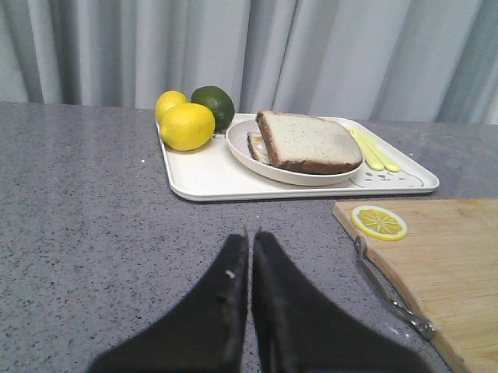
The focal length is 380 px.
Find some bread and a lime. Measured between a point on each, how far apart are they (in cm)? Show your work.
Bread: pixel (305, 144), depth ≈ 48.5 cm
Lime: pixel (210, 96), depth ≈ 56.3 cm
Gap across the image ≈ 14.9 cm
Depth gap = 56.3 - 48.5 = 7.8 cm
Total distance = √(gap across the image² + depth gap²) = √(14.9² + 7.8²) = 16.8 cm
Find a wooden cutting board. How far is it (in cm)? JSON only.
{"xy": [441, 267], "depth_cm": 35.4}
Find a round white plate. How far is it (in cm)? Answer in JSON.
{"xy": [237, 131], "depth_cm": 58.1}
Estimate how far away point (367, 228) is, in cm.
38.7
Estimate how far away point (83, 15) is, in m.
0.559
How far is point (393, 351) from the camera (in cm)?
6.1
